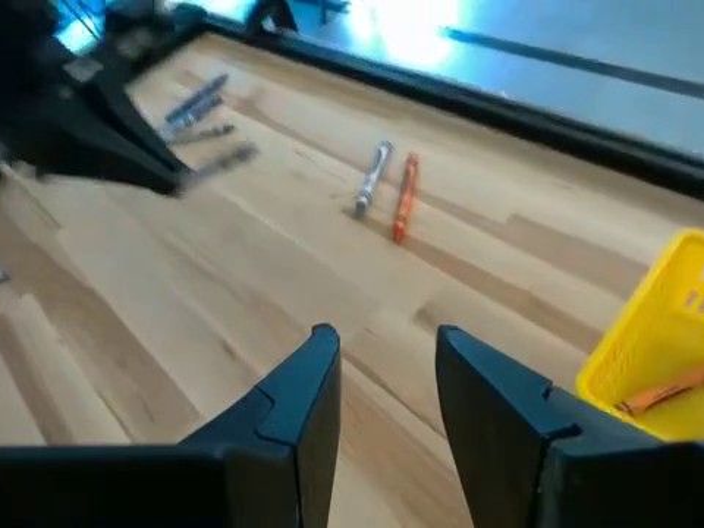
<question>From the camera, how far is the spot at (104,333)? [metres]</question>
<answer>0.370 metres</answer>
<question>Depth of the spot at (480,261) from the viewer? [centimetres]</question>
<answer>33.0 centimetres</answer>
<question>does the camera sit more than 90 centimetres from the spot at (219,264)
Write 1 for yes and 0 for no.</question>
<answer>0</answer>
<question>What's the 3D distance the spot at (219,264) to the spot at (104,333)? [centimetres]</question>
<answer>10.3 centimetres</answer>
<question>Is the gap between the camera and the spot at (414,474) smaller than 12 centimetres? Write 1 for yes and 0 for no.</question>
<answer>0</answer>
